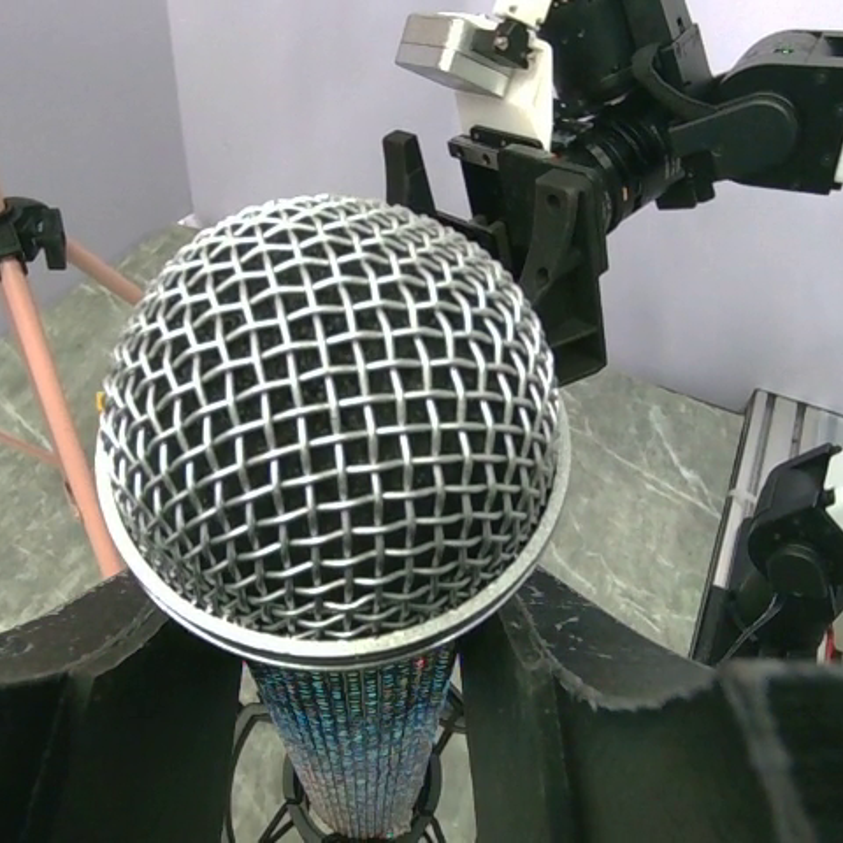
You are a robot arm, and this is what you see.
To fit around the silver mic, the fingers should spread 5cm.
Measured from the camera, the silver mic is 7cm away.
